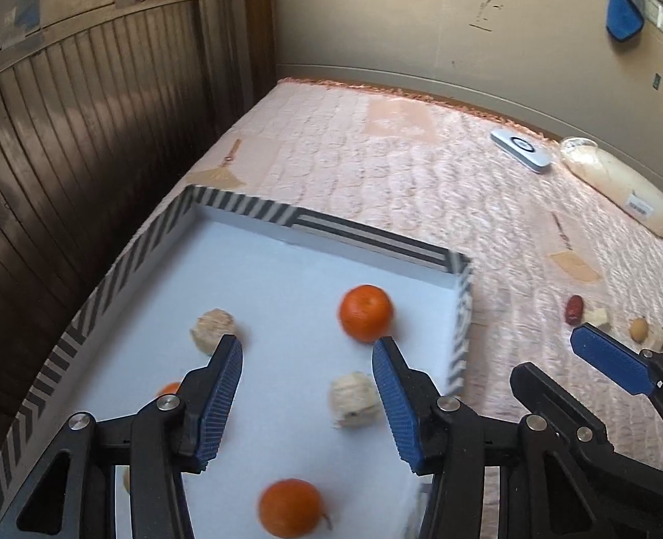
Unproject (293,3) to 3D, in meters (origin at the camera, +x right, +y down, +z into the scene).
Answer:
(-0.068, -0.593, 0.510)

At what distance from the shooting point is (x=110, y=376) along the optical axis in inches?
6.31

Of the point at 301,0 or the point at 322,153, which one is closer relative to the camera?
the point at 322,153

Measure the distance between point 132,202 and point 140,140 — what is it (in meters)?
0.091

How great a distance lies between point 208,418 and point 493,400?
0.177m

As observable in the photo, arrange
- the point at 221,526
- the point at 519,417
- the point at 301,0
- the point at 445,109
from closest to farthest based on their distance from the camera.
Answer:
the point at 221,526
the point at 519,417
the point at 445,109
the point at 301,0

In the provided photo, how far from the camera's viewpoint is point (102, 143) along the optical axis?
0.283m

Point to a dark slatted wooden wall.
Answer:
(30,166)

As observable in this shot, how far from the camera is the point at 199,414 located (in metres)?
0.070

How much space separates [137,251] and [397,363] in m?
0.190

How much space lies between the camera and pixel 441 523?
41 millimetres

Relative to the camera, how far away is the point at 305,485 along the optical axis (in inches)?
4.77

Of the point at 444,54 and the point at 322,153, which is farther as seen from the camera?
the point at 444,54

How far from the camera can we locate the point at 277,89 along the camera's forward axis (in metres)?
0.473

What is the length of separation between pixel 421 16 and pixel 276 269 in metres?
0.651

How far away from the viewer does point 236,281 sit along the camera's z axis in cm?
21.7

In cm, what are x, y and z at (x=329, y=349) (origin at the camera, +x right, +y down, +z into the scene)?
(-0.1, 4.9, 19.0)

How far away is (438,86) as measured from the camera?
611 mm
